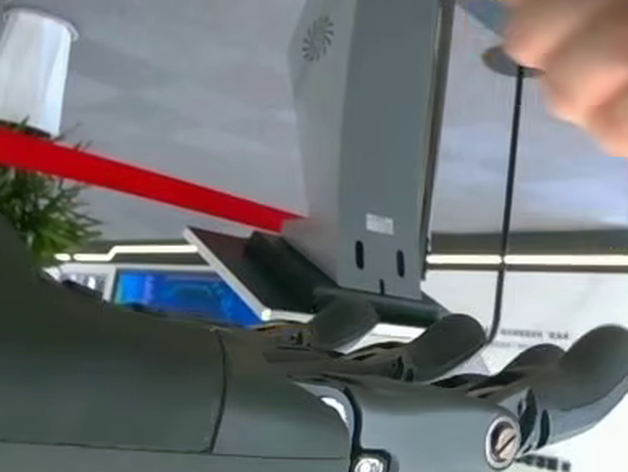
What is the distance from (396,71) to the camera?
4.247ft

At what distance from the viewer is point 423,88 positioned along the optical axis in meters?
1.334

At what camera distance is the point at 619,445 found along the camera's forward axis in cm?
378.3

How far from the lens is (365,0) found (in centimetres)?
124.5

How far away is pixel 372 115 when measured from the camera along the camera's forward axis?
4.126ft
